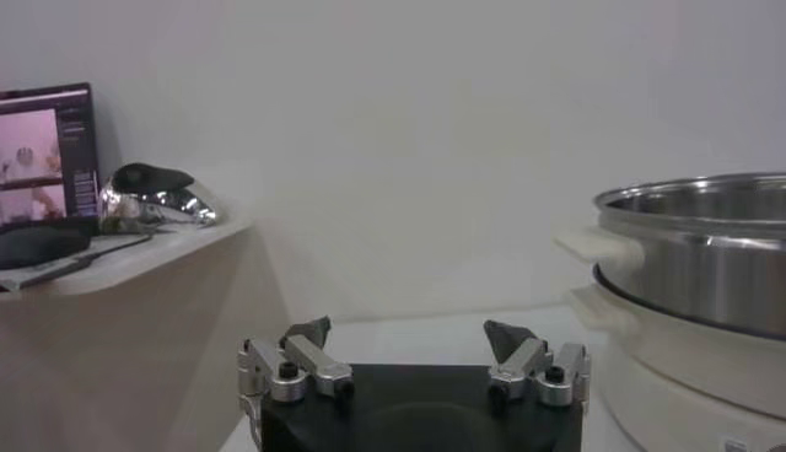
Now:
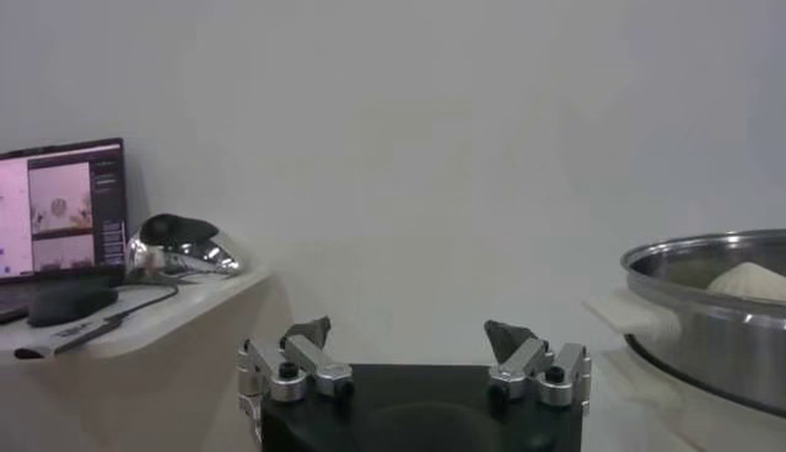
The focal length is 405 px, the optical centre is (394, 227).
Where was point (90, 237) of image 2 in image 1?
[60, 188]
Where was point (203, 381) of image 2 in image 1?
[183, 333]
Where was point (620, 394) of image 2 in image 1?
[586, 325]
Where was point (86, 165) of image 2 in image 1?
[52, 111]
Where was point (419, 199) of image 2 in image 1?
[399, 150]
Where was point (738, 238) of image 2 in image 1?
[707, 183]
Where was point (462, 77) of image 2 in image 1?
[444, 24]
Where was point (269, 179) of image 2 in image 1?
[246, 129]
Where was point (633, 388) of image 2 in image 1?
[598, 319]
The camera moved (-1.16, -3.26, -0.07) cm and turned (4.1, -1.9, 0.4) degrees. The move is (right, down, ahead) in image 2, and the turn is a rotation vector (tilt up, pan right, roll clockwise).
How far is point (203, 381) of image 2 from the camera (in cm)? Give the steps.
In image 1: (183, 333)
Lens distortion: small
Corrected for the turn = (183, 333) rotated by (-4.1, 1.9, -0.4) degrees = (196, 364)
Shift in y = 364 - 381 = -17 px
Pixels from centre = 364 - 227 = 137 px
Depth = (focal length * move down - pixels from centre * move ahead) / shift = (405 * (-3.26) - 137 * (-0.07)) / (-17) = (-1320.3 - (-9.59)) / (-17) = -1310.71 / (-17) = 77.1 cm
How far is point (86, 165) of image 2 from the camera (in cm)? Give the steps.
In image 1: (52, 111)
Lens distortion: small
Corrected for the turn = (52, 111) rotated by (-4.1, 1.9, -0.4) degrees = (79, 147)
Shift in y = 147 - 165 = -18 px
Pixels from centre = 147 - 227 = -80 px
Depth = (focal length * move down - pixels from centre * move ahead) / shift = (405 * (-3.26) - (-80) * (-0.07)) / (-18) = (-1320.3 - 5.6) / (-18) = -1325.9 / (-18) = 73.7 cm
